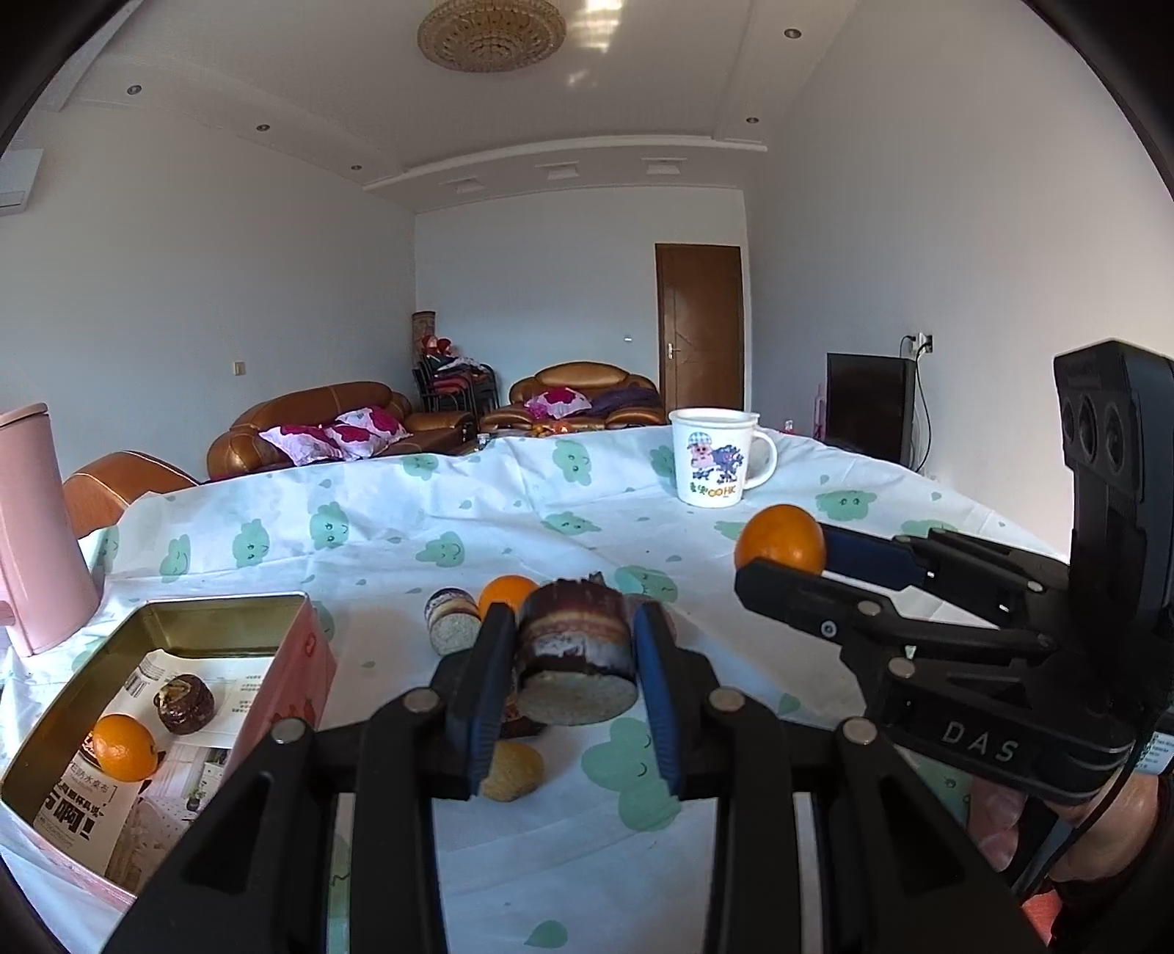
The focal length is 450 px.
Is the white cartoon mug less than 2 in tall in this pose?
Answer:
nope
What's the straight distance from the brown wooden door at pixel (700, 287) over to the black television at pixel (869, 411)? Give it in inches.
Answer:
120
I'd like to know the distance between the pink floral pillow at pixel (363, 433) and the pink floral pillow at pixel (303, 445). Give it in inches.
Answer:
23
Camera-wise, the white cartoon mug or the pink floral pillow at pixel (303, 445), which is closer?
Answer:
white cartoon mug
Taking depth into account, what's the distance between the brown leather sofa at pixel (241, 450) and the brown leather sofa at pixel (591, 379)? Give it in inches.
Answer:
117
